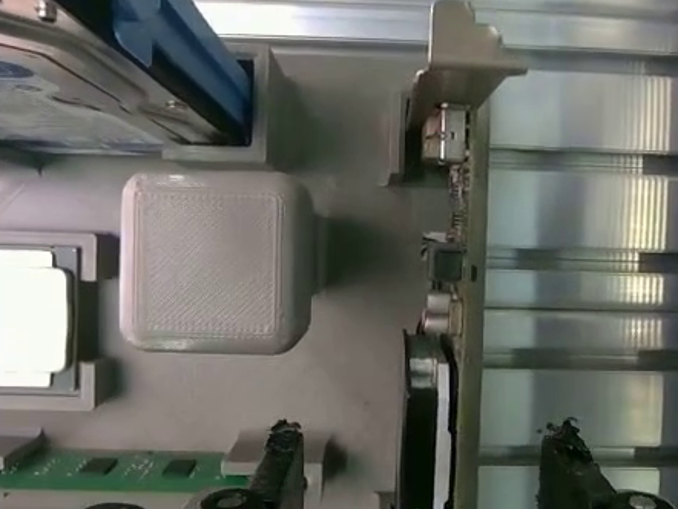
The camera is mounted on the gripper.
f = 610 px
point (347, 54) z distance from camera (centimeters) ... 24.0
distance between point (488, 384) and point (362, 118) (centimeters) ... 11.7
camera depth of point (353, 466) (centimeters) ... 23.7
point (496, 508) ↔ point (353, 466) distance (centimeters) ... 6.1
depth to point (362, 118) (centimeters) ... 23.5
